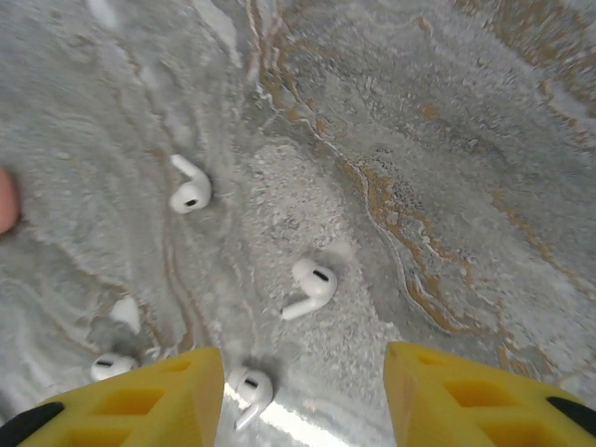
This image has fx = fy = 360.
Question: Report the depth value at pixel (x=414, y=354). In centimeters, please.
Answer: I'd say 8.2 centimeters.

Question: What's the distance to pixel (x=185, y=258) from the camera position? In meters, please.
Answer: It's roughly 0.195 meters from the lens.

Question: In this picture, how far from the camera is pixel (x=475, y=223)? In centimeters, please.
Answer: 15.4 centimeters from the camera.

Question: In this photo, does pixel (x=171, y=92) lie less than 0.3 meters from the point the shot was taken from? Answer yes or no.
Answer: Yes.

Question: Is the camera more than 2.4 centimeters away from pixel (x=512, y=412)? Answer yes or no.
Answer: Yes.

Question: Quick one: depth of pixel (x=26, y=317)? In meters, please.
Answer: Looks like 0.227 meters.

